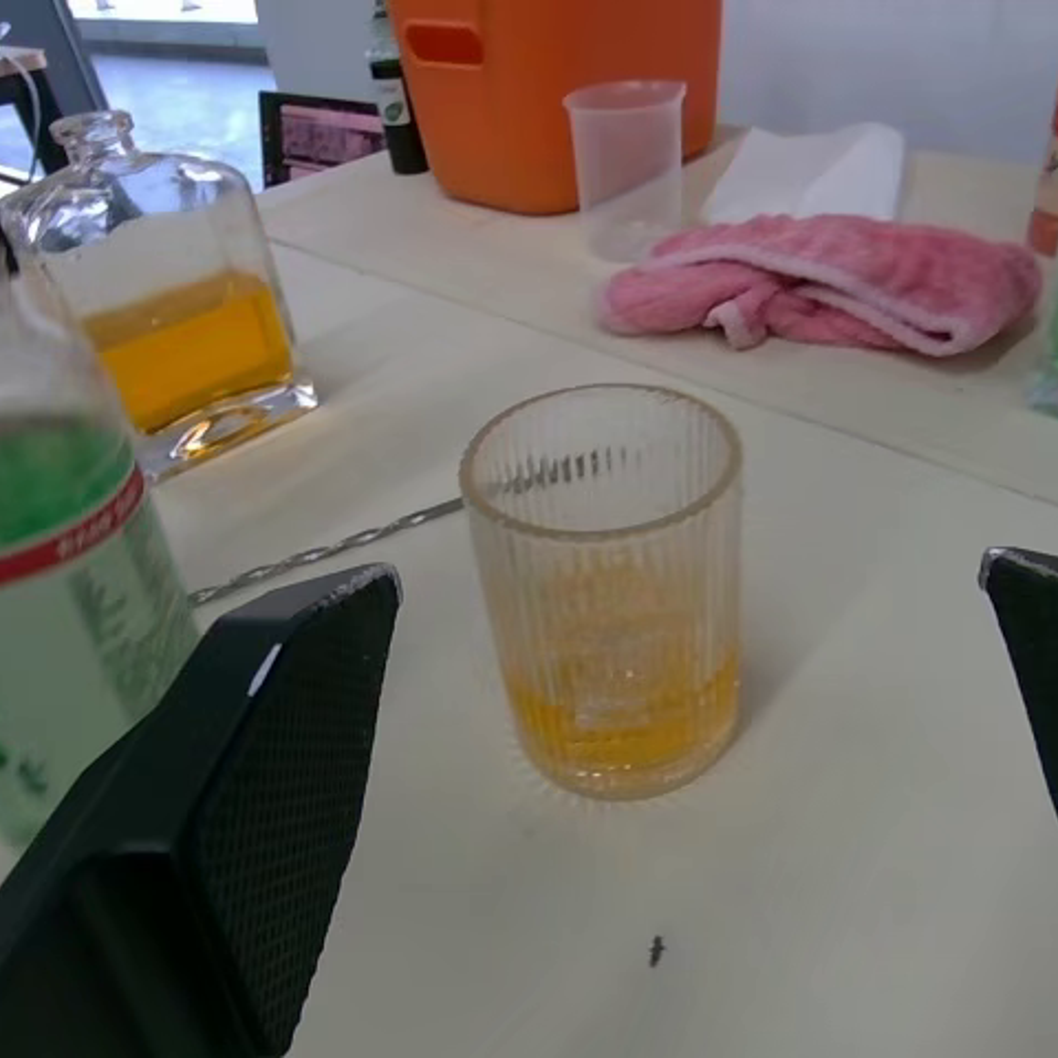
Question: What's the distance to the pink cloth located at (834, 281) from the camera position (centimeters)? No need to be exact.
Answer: Depth: 42cm.

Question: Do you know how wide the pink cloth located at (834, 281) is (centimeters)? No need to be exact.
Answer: Close to 7cm.

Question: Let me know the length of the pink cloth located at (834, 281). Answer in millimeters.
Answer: It's about 211mm long.

